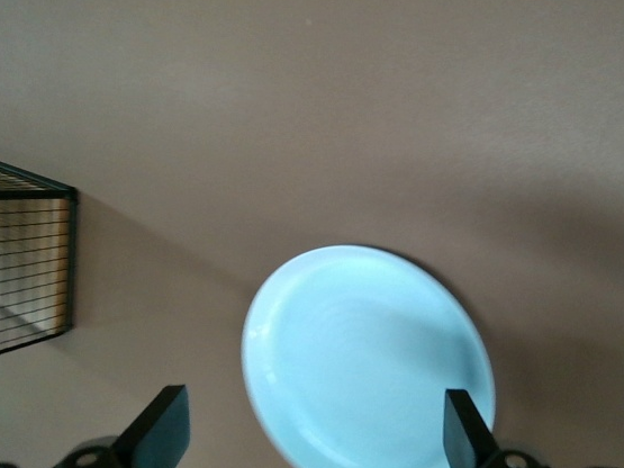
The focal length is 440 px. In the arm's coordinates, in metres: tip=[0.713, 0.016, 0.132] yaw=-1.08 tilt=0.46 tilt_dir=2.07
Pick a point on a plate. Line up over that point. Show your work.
Plate: at (369, 368)
Going straight down, the gripper lands at: (419, 312)
Offset right in the image ≈ -0.037 m
Offset up in the image ≈ -0.046 m
Image right, in the arm's axes = (cos(yaw), sin(yaw)) = (cos(-1.08), sin(-1.08)) = (0.471, -0.882)
Image up, in the arm's axes = (-sin(yaw), cos(yaw)) = (0.882, 0.471)
Move = offset right · image right + offset up · image up = -0.037 · (0.471, -0.882) + (-0.046) · (0.882, 0.471) = (-0.058, 0.011) m
New position = tip + move = (0.713, 0.016) + (-0.058, 0.011) = (0.655, 0.027) m
Distance to move = √((-0.058)² + 0.011²) = 0.059 m
Lined up before the move (within 0.02 m)? 0.059 ≥ 0.02, so no
